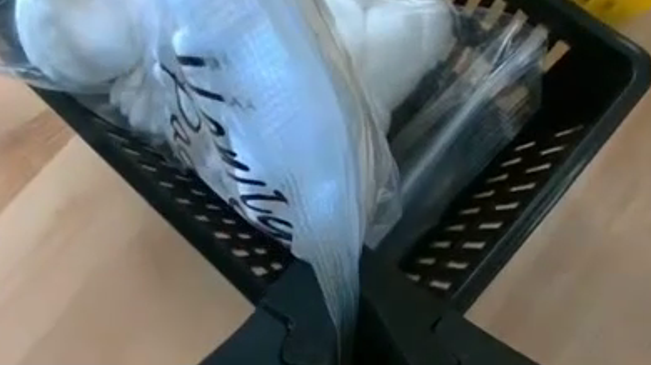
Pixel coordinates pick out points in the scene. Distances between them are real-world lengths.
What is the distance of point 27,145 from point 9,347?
0.239 feet

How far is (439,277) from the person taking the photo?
14.2cm

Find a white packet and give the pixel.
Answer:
(232, 90)

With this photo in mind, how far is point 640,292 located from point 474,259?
0.269ft

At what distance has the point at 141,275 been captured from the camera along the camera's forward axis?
18.4cm

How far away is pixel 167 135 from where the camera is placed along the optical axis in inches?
5.71

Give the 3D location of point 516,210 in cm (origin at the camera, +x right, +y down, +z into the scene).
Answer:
(4.7, 0.7, 13.7)

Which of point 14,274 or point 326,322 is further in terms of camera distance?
point 14,274

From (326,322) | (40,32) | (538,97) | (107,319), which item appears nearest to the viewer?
(326,322)

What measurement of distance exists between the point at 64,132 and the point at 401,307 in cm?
16.6

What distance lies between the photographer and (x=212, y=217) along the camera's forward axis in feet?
0.461

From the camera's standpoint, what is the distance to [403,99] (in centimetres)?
16.3

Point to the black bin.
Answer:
(533,159)

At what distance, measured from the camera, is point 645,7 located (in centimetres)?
16.6

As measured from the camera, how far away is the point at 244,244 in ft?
0.454

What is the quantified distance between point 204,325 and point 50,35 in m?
0.103

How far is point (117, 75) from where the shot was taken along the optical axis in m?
0.139

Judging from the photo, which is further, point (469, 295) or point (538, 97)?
point (538, 97)

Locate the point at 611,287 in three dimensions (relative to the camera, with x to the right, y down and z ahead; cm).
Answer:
(9.3, 3.4, 18.2)
